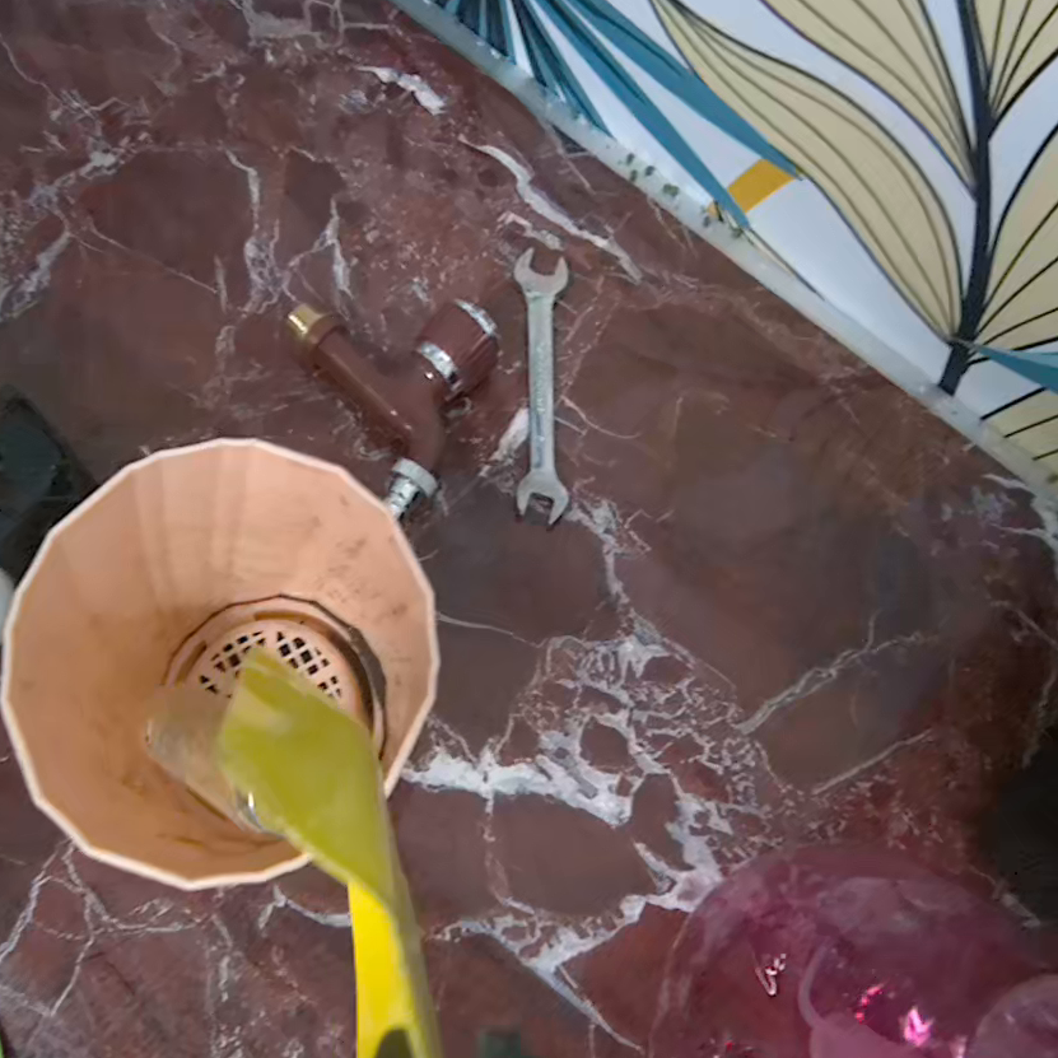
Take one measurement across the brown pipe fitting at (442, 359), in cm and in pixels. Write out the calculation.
True size ≈ 7.6 cm
Edges: (357, 407), (496, 330)
Size in pixels = √((496 - 357)² + (407 - 330)²) = 159 px
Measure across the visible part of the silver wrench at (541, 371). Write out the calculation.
True size ≈ 12.3 cm
Edges: (541, 273), (541, 502)
Size in pixels = 502 - 273 = 229 px
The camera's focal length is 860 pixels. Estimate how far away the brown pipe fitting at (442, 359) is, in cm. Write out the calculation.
Depth = focal length × true size / size in pixels = 860 × 7.6 / 159 = 41.1 cm
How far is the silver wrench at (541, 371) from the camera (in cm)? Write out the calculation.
Depth = focal length × true size / size in pixels = 860 × 12.3 / 229 = 46.2 cm
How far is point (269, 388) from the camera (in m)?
0.44
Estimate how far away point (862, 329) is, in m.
0.50
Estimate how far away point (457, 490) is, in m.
0.43
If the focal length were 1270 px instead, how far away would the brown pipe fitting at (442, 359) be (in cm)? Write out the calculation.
Depth = focal length × true size / size in pixels = 1270 × 7.6 / 159 = 60.7 cm
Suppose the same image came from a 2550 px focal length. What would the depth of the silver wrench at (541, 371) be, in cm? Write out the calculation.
Depth = focal length × true size / size in pixels = 2550 × 12.3 / 229 = 137.0 cm
